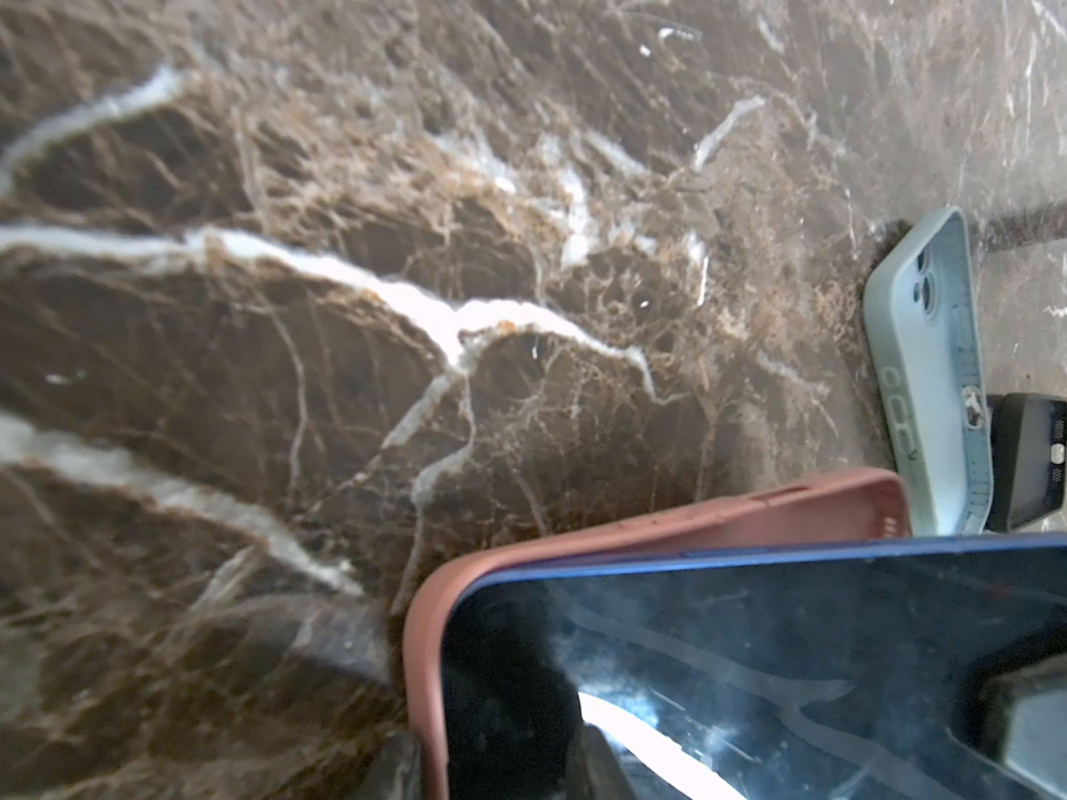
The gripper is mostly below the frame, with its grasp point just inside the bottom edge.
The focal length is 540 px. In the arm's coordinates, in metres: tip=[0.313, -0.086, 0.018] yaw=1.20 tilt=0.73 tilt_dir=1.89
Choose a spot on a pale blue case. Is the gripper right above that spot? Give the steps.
Pale blue case: at (918, 303)
Going straight down, the gripper lands at: (487, 766)
Error right in the image ≈ 0.224 m
Error up in the image ≈ 0.106 m
Image right, in the arm's axes = (cos(yaw), sin(yaw)) = (cos(1.20), sin(1.20)) = (0.362, 0.932)
Image up, in the arm's axes = (-sin(yaw), cos(yaw)) = (-0.932, 0.362)
Move = error right · image right + error up · image up = 0.224 · (0.362, 0.932) + 0.106 · (-0.932, 0.362) = (-0.018, 0.247) m
Goal = tip + move = (0.313, -0.086) + (-0.018, 0.247) = (0.295, 0.161) m
Distance to move = √((-0.018)² + 0.247²) = 0.248 m
Lined up (within 0.02 m)? 0.248 ≥ 0.02, so no
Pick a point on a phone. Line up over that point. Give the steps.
Phone: at (773, 677)
Going straight down, the gripper lands at: (487, 766)
Error right in the image ≈ 0.050 m
Error up in the image ≈ 0.011 m
Image right, in the arm's axes = (cos(yaw), sin(yaw)) = (cos(1.20), sin(1.20)) = (0.362, 0.932)
Image up, in the arm's axes = (-sin(yaw), cos(yaw)) = (-0.932, 0.362)
Move = error right · image right + error up · image up = 0.050 · (0.362, 0.932) + 0.011 · (-0.932, 0.362) = (0.008, 0.051) m
Goal = tip + move = (0.313, -0.086) + (0.008, 0.051) = (0.321, -0.035) m
Distance to move = √(0.008² + 0.051²) = 0.052 m
Lined up to begin with (within 0.02 m)? 0.052 ≥ 0.02, so no
